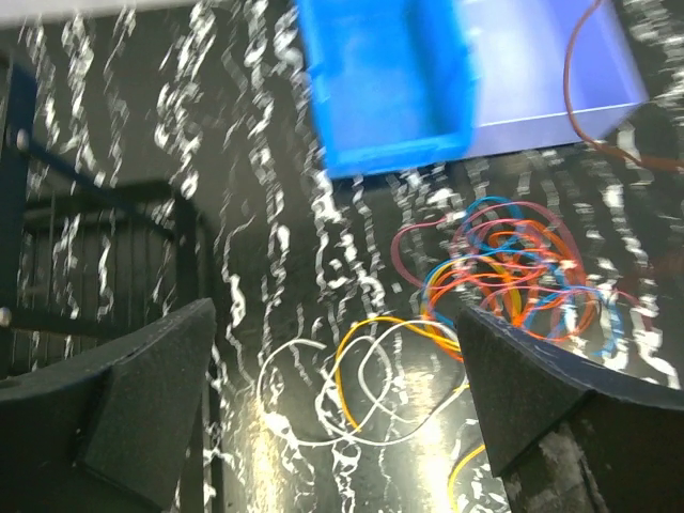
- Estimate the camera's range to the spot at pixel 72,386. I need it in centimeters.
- 7.0 centimeters
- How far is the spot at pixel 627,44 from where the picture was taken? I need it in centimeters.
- 51.1 centimeters
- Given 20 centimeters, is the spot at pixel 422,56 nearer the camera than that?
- No
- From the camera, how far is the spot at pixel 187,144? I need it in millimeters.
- 484 millimeters
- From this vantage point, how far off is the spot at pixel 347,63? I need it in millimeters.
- 505 millimeters
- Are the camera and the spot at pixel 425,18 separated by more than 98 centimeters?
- No
